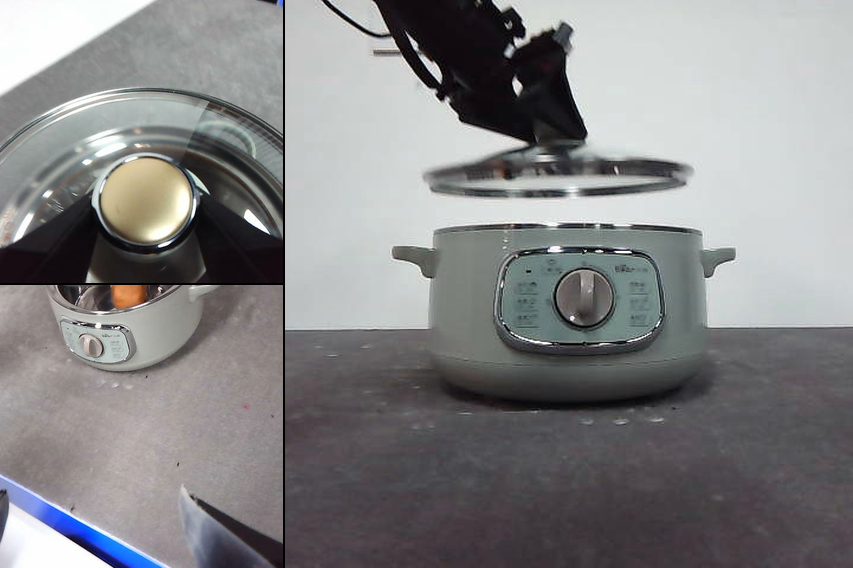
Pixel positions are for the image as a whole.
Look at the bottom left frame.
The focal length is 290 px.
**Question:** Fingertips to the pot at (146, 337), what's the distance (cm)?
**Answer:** about 34.1cm

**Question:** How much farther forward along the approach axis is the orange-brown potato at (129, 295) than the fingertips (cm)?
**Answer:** about 40.4cm

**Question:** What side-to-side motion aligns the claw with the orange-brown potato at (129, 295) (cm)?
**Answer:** right 4.9cm

